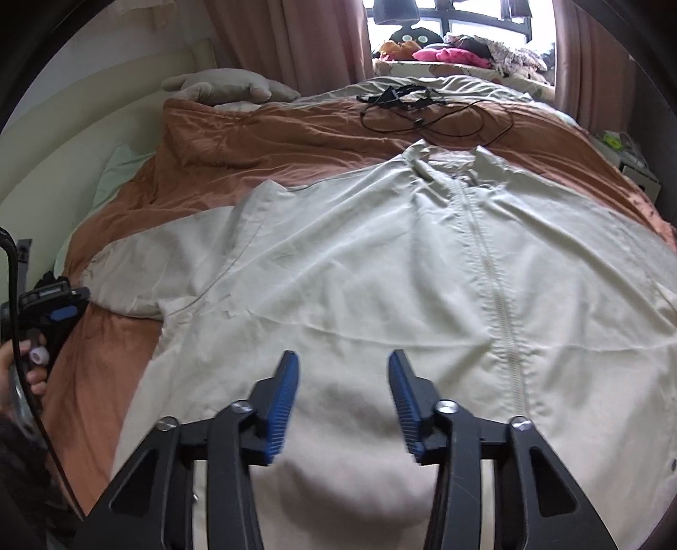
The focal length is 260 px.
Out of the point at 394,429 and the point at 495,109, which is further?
the point at 495,109

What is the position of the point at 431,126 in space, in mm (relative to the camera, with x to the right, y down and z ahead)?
(218, -398, 514)

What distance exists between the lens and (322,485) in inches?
5.28

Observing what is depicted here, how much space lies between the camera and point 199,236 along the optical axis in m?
0.396

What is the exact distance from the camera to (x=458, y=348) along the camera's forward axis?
196mm

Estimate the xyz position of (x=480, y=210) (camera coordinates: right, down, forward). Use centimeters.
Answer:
(19.5, -11.4, 31.9)

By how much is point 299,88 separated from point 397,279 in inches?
57.63

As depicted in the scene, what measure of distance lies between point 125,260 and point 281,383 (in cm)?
52.3

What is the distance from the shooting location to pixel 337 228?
0.324m

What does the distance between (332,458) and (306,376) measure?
0.071 m

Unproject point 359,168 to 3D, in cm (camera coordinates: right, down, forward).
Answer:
(3.6, -24.2, 47.2)

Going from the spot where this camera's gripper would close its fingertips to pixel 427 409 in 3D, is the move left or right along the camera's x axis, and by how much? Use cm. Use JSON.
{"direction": "right", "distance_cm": 2.7}

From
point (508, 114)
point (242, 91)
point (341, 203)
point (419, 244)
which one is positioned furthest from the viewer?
point (242, 91)

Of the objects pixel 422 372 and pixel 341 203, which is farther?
pixel 341 203

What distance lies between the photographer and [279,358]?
21.3cm

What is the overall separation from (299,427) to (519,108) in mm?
904

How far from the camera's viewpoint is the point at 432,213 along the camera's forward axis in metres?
0.321

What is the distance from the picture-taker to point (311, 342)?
0.731ft

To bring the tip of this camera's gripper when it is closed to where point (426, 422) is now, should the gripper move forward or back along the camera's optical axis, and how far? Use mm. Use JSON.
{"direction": "back", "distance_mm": 58}

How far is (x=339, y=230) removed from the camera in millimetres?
320

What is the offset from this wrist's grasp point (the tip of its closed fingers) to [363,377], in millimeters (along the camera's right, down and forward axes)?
(16, 30, 67)

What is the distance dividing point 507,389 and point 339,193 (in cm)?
34.7

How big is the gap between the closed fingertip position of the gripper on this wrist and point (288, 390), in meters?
0.038

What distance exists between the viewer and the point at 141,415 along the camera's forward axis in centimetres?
17.5

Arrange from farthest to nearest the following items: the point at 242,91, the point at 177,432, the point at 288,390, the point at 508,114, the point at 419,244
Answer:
the point at 242,91, the point at 508,114, the point at 419,244, the point at 288,390, the point at 177,432

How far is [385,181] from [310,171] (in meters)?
0.195

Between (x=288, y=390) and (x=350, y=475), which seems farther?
(x=350, y=475)
